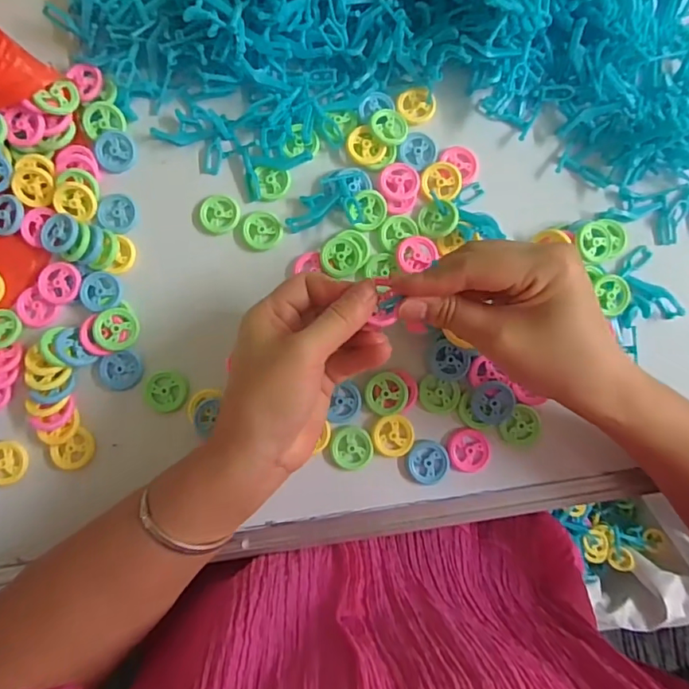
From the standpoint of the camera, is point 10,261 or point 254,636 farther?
point 10,261

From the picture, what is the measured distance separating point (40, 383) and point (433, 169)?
312 mm

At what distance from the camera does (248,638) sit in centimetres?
29.8

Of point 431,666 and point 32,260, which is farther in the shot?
point 32,260

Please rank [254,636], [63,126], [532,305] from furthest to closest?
[63,126]
[254,636]
[532,305]

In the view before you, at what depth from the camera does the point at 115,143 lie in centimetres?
35.3

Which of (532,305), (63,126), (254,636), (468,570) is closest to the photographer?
(532,305)

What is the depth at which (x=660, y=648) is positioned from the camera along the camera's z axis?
86.6 cm

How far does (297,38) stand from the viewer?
34.1 centimetres

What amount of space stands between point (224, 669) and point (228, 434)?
0.395 ft

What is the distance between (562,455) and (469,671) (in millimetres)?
186

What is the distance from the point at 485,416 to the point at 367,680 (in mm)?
174

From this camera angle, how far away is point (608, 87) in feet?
1.182

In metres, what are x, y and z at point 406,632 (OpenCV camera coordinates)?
(0.035, 0.165, 0.313)

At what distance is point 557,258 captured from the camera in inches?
9.99

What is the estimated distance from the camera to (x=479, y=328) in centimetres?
27.5

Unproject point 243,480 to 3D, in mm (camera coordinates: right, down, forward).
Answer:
(-54, 72, 278)

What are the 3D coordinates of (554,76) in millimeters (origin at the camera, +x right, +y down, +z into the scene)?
(159, -204, 373)

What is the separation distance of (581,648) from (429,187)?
0.312 metres

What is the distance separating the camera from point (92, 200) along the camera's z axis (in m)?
0.350

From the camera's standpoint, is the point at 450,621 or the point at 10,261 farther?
the point at 10,261

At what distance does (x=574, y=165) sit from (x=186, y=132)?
0.290 metres

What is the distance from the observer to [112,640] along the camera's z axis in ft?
1.002
